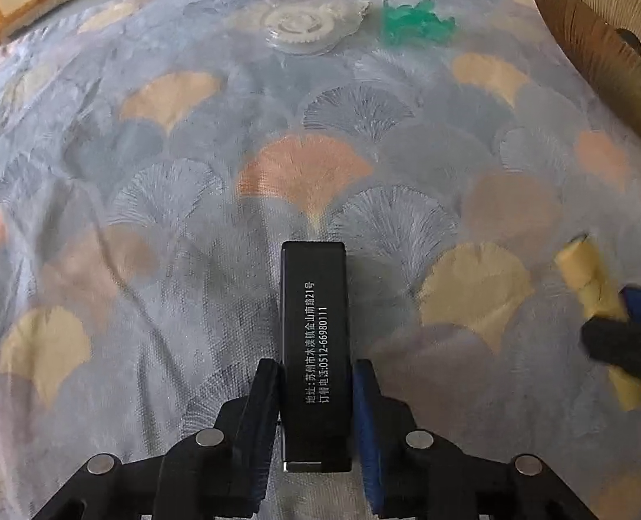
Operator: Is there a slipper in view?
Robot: No
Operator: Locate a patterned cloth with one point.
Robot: (174, 189)
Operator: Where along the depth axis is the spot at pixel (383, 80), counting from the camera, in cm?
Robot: 17.8cm
